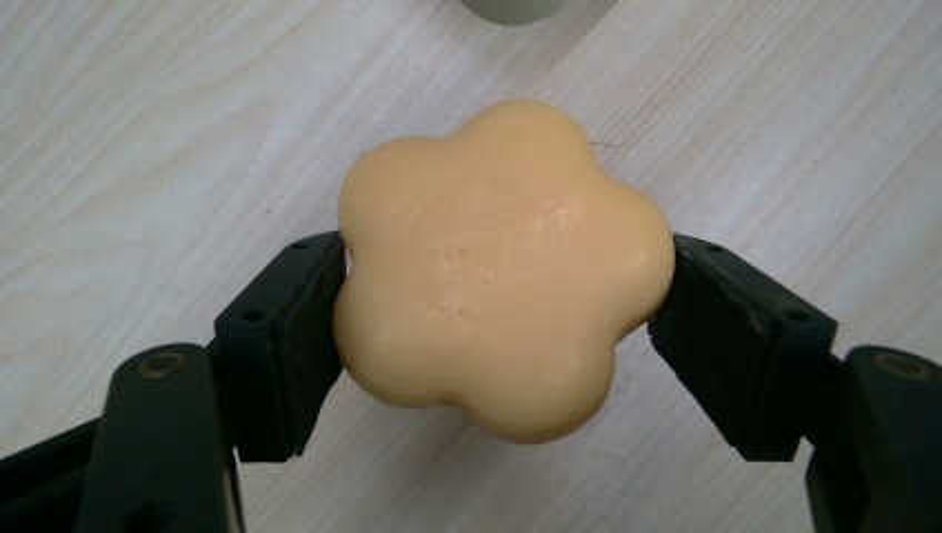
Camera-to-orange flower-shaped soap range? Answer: 7.9 cm.
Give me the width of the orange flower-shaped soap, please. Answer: 5.6 cm.
